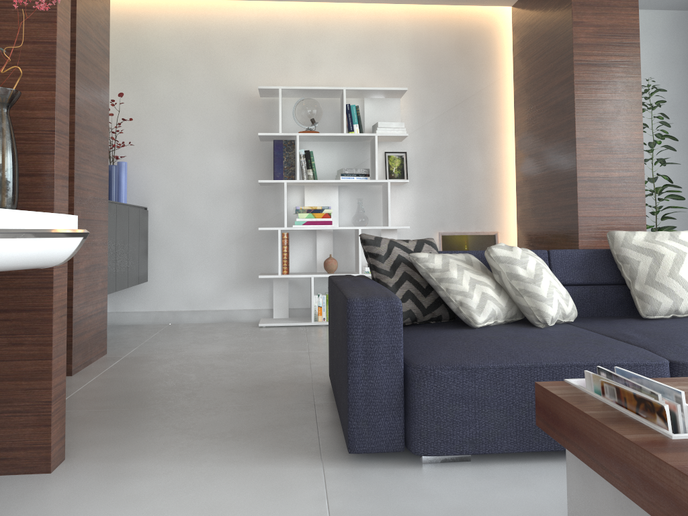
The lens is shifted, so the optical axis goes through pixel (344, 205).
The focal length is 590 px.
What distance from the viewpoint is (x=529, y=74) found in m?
4.53

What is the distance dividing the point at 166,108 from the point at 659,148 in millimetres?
4063

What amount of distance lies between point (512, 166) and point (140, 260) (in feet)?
10.1

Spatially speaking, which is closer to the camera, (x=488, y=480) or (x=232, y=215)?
(x=488, y=480)

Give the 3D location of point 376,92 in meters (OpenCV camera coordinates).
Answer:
(0.26, -0.89, 4.67)

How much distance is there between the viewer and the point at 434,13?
497 cm

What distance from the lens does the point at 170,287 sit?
4.68 m

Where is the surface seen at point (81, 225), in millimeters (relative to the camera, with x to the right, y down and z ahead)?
(-1366, 106, 3091)

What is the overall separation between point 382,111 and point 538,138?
1.25m

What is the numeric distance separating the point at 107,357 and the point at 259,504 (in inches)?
86.4

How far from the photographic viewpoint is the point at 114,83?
4.72 m

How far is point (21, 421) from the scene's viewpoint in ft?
5.70

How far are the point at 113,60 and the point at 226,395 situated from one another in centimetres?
322

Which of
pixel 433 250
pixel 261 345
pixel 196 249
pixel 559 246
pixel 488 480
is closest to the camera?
pixel 488 480

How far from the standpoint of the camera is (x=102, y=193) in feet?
11.3

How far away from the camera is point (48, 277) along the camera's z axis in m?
1.76

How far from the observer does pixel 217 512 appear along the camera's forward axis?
148 cm

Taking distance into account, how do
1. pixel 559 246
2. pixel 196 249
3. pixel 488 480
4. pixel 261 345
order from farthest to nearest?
pixel 196 249 > pixel 559 246 > pixel 261 345 > pixel 488 480

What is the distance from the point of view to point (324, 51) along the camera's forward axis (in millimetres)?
4876

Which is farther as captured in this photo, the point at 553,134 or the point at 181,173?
the point at 181,173

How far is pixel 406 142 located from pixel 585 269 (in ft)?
7.76

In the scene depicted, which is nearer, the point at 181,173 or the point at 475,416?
the point at 475,416

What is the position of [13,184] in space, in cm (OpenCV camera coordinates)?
(-246, -15, 441)
